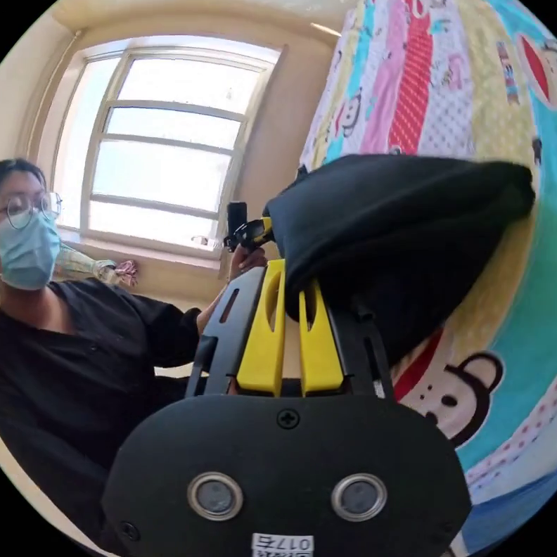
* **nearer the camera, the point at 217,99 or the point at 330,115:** point at 330,115
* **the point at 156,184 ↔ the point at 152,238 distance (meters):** 0.47
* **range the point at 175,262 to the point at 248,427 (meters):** 1.70
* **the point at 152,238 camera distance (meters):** 1.50
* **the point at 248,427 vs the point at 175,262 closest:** point at 248,427
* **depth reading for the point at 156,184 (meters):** 1.35
